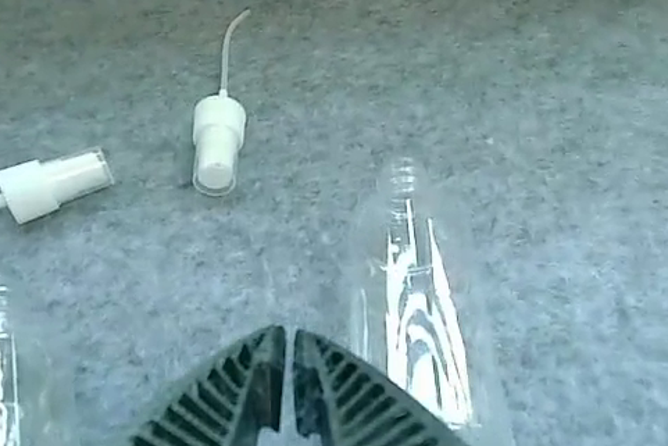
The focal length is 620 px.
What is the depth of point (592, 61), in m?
0.30
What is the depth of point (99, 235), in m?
0.25
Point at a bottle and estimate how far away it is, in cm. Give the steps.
Position in the image: (418, 327)
Opposite edges: (351, 333), (480, 306)
Apparent size = √((480 − 351)² + (333 − 306)²) = 132 px
Real size ≈ 4.5 cm
Depth = focal length × real size / apparent size = 620 × 4.5 / 132 = 21.1 cm
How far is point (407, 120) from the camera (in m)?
0.28
